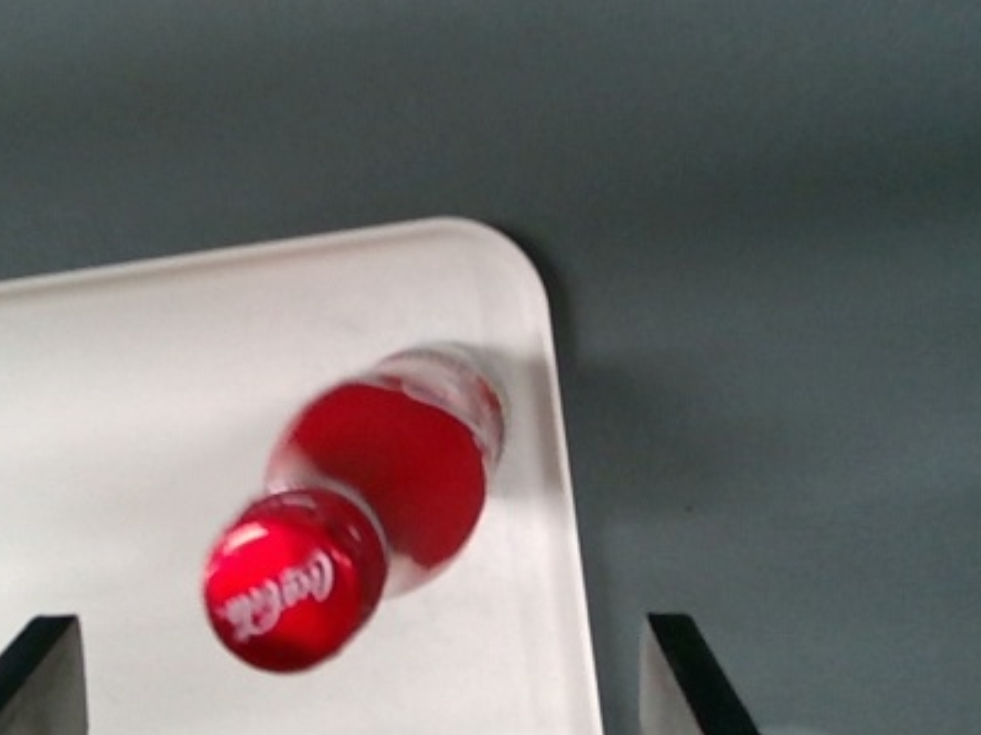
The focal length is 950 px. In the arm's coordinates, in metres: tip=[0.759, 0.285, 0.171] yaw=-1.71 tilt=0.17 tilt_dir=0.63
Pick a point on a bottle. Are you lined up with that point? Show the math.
Bottle: pixel (365, 510)
Going straight down, the gripper lands at: (360, 618)
Gap right in the image ≈ -0.002 m
Gap up in the image ≈ 0.016 m
Image right, in the arm's axes = (cos(yaw), sin(yaw)) = (cos(-1.71), sin(-1.71)) = (-0.139, -0.990)
Image up, in the arm's axes = (-sin(yaw), cos(yaw)) = (0.990, -0.139)
Move = gap right * image right + gap up * image up = -0.002 * (-0.139, -0.990) + 0.016 * (0.990, -0.139) = (0.016, 0.000) m
Target = tip + move = (0.759, 0.285) + (0.016, 0.000) = (0.775, 0.285) m
Distance to move = sqrt(0.016^2 + 0.000^2) = 0.016 m
Lined up (within 0.02 m)? 0.016 < 0.02, so yes
